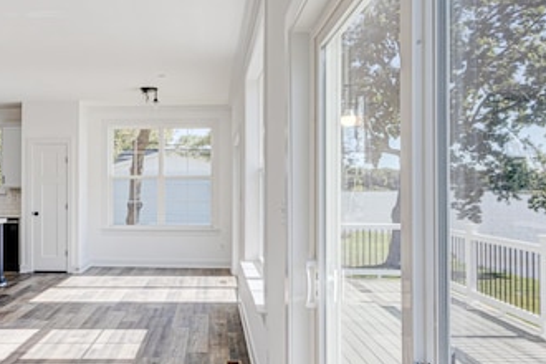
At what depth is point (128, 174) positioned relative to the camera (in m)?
8.32

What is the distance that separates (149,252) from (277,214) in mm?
6225

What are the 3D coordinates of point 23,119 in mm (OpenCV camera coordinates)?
(-3768, -945, 7482)

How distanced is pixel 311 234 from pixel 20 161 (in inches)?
277

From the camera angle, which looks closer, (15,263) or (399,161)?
(399,161)

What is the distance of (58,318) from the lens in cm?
493

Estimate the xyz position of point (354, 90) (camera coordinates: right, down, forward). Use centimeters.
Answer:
(23, -27, 164)

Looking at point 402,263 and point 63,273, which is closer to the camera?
point 402,263

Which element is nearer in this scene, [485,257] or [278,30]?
[485,257]

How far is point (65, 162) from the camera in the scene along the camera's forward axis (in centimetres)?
756

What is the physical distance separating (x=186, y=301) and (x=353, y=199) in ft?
15.1

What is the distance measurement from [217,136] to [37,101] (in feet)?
9.30

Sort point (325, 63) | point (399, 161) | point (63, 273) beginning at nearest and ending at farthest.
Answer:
point (399, 161) → point (325, 63) → point (63, 273)

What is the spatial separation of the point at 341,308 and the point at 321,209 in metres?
0.35

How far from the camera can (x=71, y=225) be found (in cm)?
753

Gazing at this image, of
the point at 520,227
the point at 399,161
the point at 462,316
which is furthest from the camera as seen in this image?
the point at 399,161

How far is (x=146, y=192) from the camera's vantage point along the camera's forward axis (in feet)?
27.3

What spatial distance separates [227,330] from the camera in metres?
4.82

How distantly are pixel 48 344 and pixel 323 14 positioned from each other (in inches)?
141

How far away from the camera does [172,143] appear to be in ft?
27.4

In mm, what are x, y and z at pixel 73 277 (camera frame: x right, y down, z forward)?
(-2851, 1366, 7187)

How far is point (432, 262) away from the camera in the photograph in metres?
1.09

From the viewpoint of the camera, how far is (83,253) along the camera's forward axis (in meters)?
7.83
